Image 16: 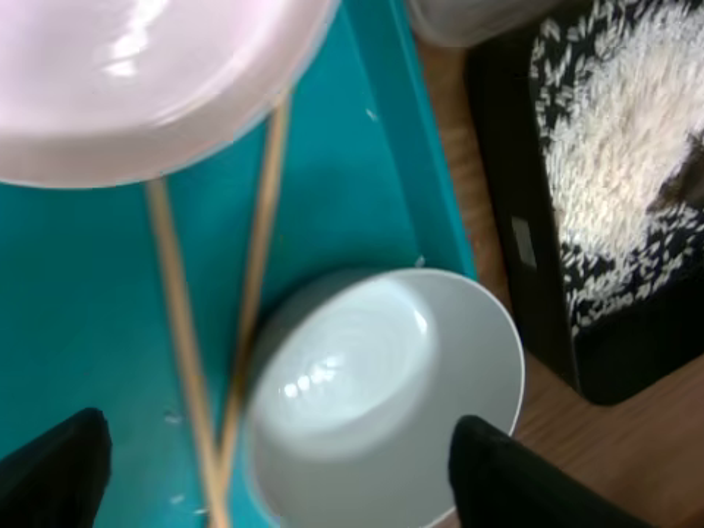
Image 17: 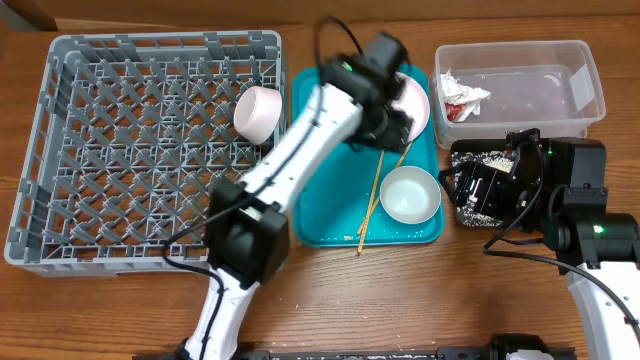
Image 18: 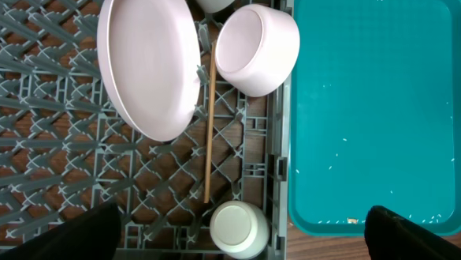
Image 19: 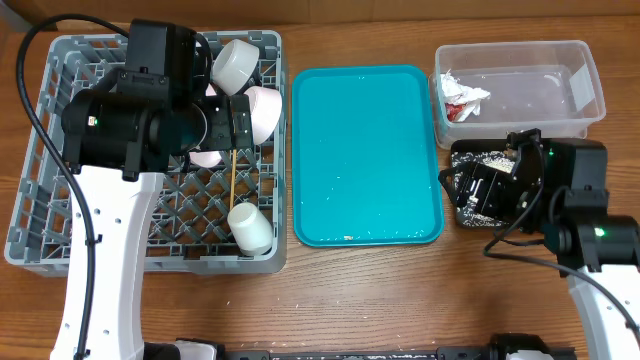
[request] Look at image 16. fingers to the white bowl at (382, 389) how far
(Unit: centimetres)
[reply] 14.1
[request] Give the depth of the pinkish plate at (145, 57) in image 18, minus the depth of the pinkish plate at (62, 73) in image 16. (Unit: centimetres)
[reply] 13.3
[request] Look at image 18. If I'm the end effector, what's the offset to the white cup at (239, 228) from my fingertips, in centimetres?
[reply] left: 0.5, down: 16.5 and forward: 14.1
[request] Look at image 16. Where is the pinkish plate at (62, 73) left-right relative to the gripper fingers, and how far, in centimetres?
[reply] left: 7.0
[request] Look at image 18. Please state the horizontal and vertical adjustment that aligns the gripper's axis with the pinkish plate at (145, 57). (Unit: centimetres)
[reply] left: 11.1 and up: 1.4
